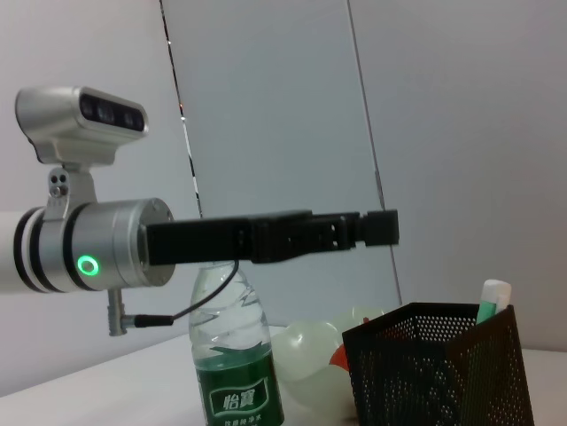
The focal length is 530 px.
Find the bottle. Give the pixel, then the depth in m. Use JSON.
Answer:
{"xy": [234, 354], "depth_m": 0.386}

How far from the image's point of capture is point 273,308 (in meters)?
0.87

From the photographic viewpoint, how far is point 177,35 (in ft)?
3.08

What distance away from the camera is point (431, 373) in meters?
0.27

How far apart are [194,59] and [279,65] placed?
211mm

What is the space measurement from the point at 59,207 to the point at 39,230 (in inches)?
0.74

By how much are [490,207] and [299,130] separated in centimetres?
29.5

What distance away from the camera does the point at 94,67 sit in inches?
34.48

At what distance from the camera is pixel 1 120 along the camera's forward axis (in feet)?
2.58

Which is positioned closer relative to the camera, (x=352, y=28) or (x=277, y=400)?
(x=277, y=400)

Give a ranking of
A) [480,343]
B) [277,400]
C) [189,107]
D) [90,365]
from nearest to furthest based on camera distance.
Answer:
[480,343], [277,400], [90,365], [189,107]

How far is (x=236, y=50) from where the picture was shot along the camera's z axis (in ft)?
2.73

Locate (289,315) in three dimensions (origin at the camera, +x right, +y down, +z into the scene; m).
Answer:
(-0.001, 0.159, 0.843)

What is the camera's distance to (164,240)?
32.4cm

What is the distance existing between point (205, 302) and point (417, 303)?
0.15m

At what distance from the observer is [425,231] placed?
638mm

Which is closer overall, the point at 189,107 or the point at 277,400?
the point at 277,400

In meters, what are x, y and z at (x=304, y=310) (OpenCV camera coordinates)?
(0.022, 0.146, 0.815)
